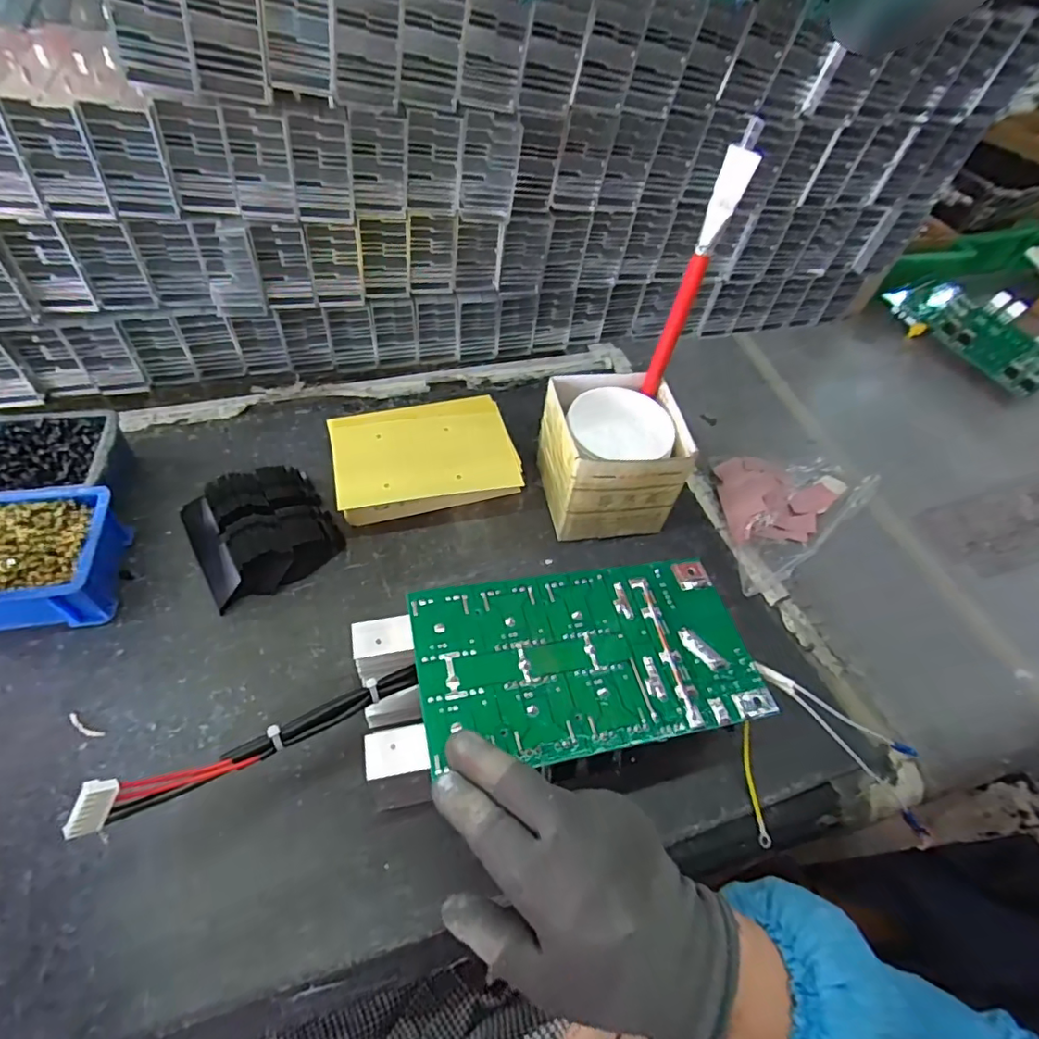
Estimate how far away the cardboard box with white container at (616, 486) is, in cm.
52.9
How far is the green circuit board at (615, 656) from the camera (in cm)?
37.1
